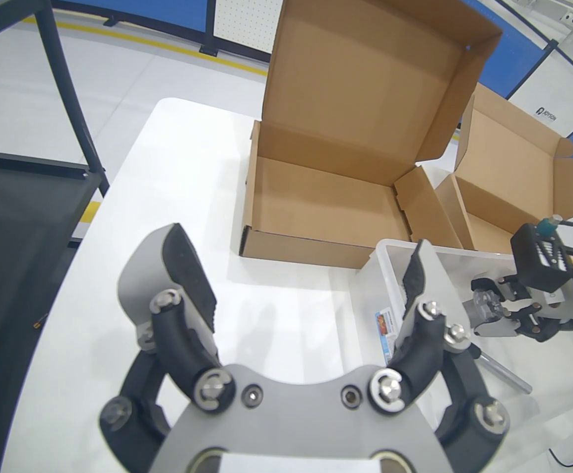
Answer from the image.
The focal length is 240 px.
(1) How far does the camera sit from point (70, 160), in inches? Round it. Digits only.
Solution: 42
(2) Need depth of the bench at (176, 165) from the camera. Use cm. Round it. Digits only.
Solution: 36
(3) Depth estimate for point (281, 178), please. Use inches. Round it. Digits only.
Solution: 16
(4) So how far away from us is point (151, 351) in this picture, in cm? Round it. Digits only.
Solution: 8
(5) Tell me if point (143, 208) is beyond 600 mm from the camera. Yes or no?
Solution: no
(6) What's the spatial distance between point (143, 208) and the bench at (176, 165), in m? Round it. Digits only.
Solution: 0.09
